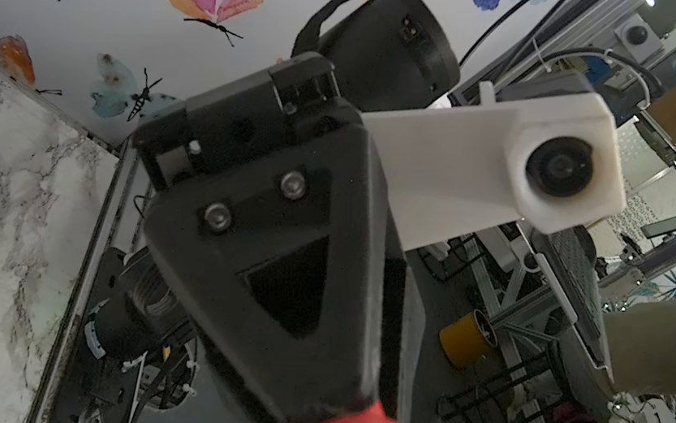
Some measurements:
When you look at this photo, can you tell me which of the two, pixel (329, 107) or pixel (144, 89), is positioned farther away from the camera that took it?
Pixel (144, 89).

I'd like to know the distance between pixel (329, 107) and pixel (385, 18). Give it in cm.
9.6 cm.

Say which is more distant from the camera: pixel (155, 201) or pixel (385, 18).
Pixel (385, 18).

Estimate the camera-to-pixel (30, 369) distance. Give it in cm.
51.9 cm.

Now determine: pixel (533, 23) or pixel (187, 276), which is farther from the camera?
Pixel (533, 23).

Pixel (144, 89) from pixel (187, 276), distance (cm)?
70.3 cm.

